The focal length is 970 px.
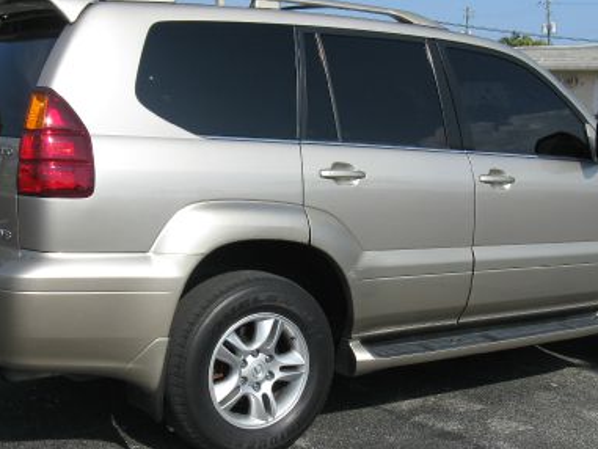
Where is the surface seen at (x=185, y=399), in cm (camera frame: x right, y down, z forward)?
(-46, 71, 396)

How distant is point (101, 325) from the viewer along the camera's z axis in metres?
3.77

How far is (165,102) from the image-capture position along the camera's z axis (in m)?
3.99

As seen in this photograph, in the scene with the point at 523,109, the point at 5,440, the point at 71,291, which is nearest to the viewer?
the point at 71,291

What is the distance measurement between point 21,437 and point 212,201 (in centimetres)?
146

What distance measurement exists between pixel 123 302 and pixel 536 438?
2050 mm

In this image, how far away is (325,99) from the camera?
446 centimetres

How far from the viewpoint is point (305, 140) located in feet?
14.2

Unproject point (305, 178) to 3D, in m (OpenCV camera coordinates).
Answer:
(0.03, -0.20, 4.23)

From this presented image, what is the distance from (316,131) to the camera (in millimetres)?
4381

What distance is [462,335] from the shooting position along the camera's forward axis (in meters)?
4.87

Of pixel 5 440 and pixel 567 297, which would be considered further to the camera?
pixel 567 297

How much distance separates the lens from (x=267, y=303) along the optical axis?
13.6 feet

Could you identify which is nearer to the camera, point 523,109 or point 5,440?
point 5,440

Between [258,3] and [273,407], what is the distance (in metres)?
1.86

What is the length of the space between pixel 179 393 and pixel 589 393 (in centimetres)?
245

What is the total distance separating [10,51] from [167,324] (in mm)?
1462

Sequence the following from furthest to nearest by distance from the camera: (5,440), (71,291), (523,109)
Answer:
(523,109)
(5,440)
(71,291)

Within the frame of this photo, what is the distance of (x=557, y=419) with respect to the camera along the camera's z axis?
4.82m

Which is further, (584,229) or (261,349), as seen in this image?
(584,229)

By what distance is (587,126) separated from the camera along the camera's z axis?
5.40 metres

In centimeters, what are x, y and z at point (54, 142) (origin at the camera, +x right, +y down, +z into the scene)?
(-94, -32, 372)

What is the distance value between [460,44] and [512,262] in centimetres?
116
